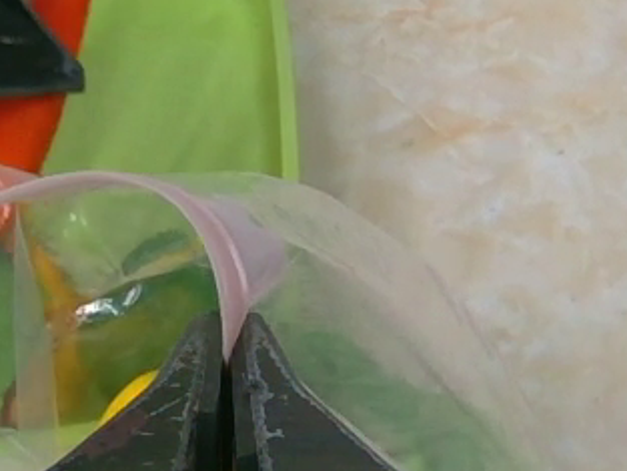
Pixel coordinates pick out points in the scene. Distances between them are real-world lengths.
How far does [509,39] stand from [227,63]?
0.179m

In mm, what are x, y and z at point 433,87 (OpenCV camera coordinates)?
(73, -91, 537)

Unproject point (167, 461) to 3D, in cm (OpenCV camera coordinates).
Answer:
(-1.5, 2.2, 8.5)

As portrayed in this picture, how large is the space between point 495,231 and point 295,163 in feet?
0.417

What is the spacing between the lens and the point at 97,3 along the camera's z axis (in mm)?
598

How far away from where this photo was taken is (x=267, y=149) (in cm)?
52.3

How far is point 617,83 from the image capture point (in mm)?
521

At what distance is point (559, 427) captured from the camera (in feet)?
1.430

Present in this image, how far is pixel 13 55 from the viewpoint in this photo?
0.367 meters

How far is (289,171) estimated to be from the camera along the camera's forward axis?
0.430 metres

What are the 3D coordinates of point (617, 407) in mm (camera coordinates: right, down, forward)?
(148, 84, 437)

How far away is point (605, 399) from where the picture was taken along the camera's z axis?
44.0 cm

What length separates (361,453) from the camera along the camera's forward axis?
0.090 m

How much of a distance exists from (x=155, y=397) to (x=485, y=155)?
0.427 meters

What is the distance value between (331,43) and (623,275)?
23.1 cm

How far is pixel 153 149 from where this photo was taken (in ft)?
1.766
